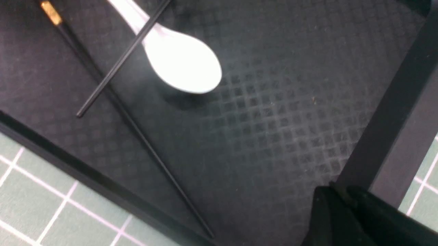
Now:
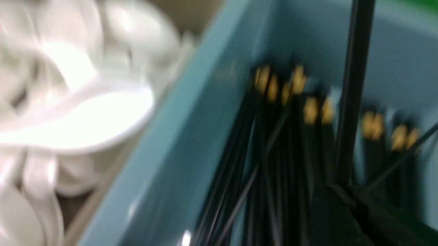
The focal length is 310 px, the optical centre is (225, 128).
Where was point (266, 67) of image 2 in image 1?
out of view
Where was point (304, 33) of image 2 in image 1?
out of view
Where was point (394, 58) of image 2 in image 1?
out of view
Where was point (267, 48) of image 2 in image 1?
out of view
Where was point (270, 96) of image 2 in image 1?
out of view
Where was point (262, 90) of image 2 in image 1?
out of view
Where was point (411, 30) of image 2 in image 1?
out of view
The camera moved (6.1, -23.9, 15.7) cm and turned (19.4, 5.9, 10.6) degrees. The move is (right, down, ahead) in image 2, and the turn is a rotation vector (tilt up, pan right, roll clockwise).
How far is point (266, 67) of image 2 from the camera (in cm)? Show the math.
In image 1: out of view, so can't triangulate
Estimated depth ≈ 26.7 cm
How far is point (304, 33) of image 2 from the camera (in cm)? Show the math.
In image 1: out of view, so can't triangulate
Estimated depth ≈ 26.0 cm
